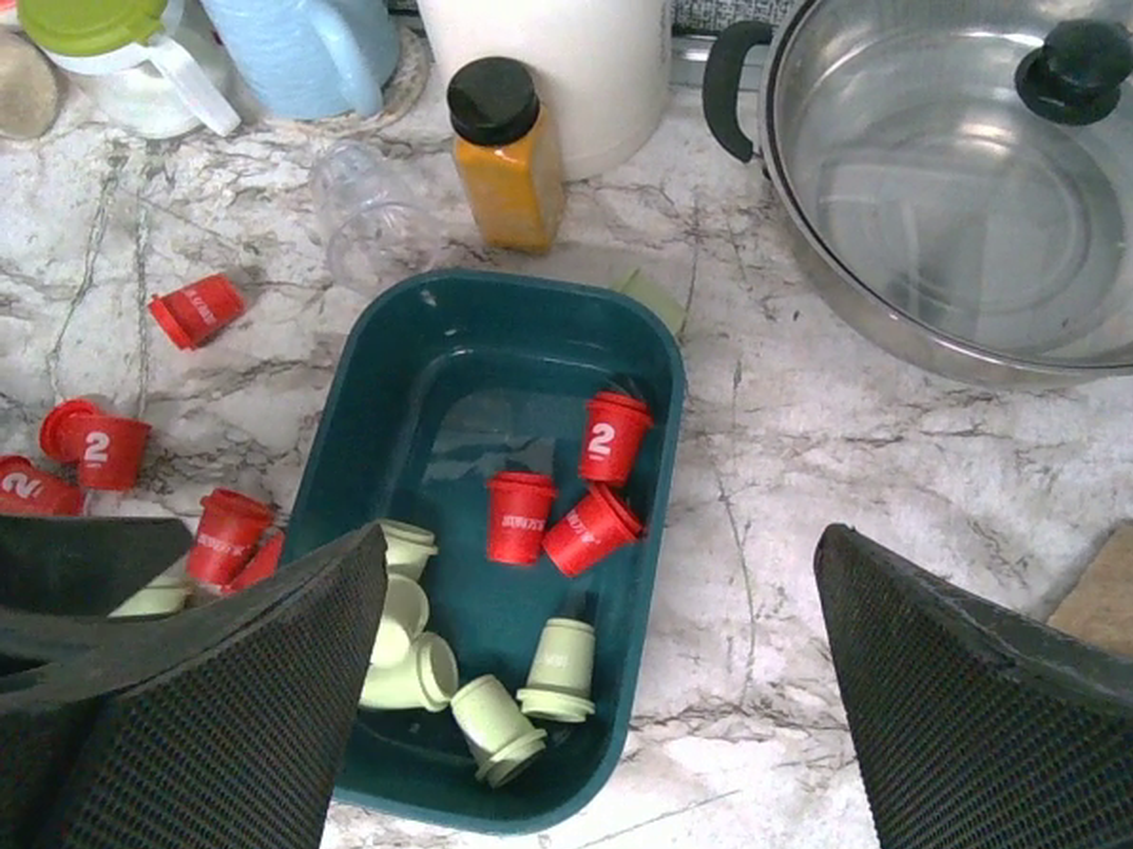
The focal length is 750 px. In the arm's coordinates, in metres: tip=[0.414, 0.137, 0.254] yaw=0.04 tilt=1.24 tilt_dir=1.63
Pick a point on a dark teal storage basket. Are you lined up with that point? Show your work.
Dark teal storage basket: pixel (470, 371)
Going straight down, the gripper lands at: (622, 650)
Offset right in the picture ≈ -0.086 m
Offset up in the picture ≈ 0.159 m
Picture right, in the arm's axes = (cos(yaw), sin(yaw)) = (cos(0.04), sin(0.04)) = (0.999, 0.040)
Picture up, in the arm's axes = (-sin(yaw), cos(yaw)) = (-0.040, 0.999)
Move = offset right × picture right + offset up × picture up = -0.086 × (0.999, 0.040) + 0.159 × (-0.040, 0.999) = (-0.092, 0.155) m
Goal = tip + move = (0.414, 0.137) + (-0.092, 0.155) = (0.322, 0.292) m
Length of the move = √((-0.092)² + 0.155²) = 0.180 m
Lined up (within 0.02 m)? 0.180 ≥ 0.02, so no
